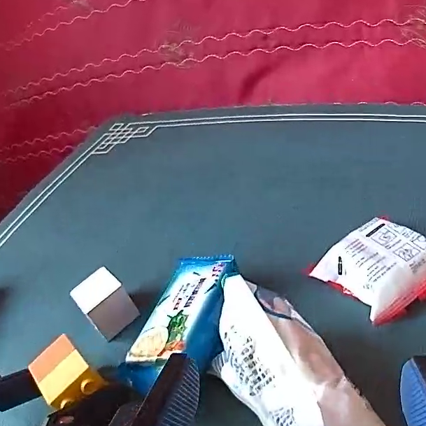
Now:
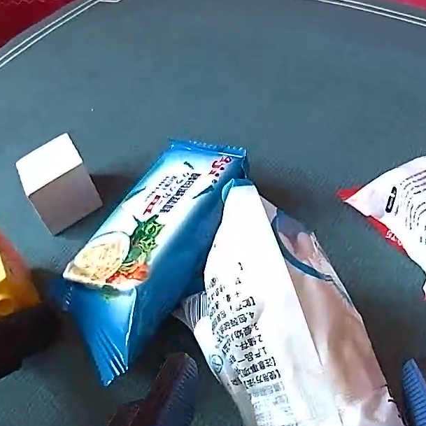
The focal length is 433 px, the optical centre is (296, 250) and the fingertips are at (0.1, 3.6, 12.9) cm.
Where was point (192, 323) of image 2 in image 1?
[219, 371]
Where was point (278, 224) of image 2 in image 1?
[258, 294]
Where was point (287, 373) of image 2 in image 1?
[278, 376]
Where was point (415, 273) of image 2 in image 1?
[363, 309]
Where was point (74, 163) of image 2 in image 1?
[115, 286]
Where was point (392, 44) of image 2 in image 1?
[333, 140]
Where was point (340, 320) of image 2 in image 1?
[306, 341]
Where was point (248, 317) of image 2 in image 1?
[249, 348]
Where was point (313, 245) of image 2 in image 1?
[285, 304]
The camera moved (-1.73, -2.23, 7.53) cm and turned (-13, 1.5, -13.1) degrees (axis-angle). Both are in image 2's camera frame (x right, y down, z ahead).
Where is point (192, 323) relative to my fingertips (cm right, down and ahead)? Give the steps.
Same point in image 1: (219, 371)
Lens distortion: small
Corrected for the turn = (219, 371) rotated by (13, -1.5, 13.1) degrees = (196, 250)
Parallax in y = 250 − 323 = -73 px
Pixels from centre = 250 − 250 = 0 px
Depth = (focal length × move down − pixels from centre × move ahead) / parallax = (433 × (-2.23) − 0 × 7.53) / (-73) = (-965.59 − 0) / (-73) = -965.59 / (-73) = 13.2 cm
Right of the camera = (x − centre x) × depth / focal length = (192 − 296) × 13.2 / 433 = -3.2 cm
Down from the camera = (y − centre y) × depth / focal length = (323 − 250) × 13.2 / 433 = 2.2 cm
From the fingertips = (right, down, depth) − fingertips = (-3.2, 2.2, 13.2) − (0.1, 3.6, 12.9) = (-3.3, -1.4, 0.3) cm
Is that point where the fingertips would close? maybe
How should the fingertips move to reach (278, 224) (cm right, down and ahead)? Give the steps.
Same point in image 1: (258, 294)
Lens distortion: small
Corrected for the turn = (258, 294) rotated by (13, -1.5, 13.1) degrees = (249, 185)
Parallax in y = 185 − 224 = -39 px
Pixels from centre = 185 − 250 = -65 px
Depth = (focal length × move down − pixels from centre × move ahead) / parallax = (433 × (-2.23) − (-65) × 7.53) / (-39) = (-965.59 − (-489.45)) / (-39) = -476.14 / (-39) = 12.2 cm
Right of the camera = (x − centre x) × depth / focal length = (278 − 296) × 12.2 / 433 = -0.5 cm
Down from the camera = (y − centre y) × depth / focal length = (224 − 250) × 12.2 / 433 = -0.7 cm
From the fingertips = (right, down, depth) − fingertips = (-0.5, -0.7, 12.2) − (0.1, 3.6, 12.9) = (-0.6, -4.3, -0.7) cm
Is that point where the fingertips would close? no
